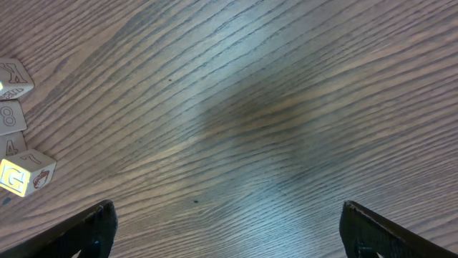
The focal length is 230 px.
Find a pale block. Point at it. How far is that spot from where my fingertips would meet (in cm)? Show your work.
Where the fingertips would meet: at (226, 213), depth ≈ 9.5 cm
Pale block: at (13, 124), depth ≈ 22.3 cm
Forward = object depth - fingertip depth = 22.3 - 9.5 = 12.8 cm
Right of the fingertips ≈ -20.7 cm
Down from the fingertips ≈ -3.8 cm
Straight-line distance = sqrt(forward^2 + right^2 + down^2) = sqrt(12.8^2 + (-20.7)^2 + (-3.8)^2) = 24.6 cm
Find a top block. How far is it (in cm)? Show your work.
Position in the image: (16, 82)
Opposite edges: (17, 59), (17, 97)
Size in the image = 97 - 59 = 38 px
Real size ≈ 3.5 cm
Depth = focal length * real size / size in the image = 230 * 3.5 / 38 = 21.2 cm
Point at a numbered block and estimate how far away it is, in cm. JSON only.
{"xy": [27, 168], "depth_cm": 21.6}
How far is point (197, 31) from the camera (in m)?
0.20
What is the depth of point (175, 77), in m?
0.21
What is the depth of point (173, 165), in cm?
22.9
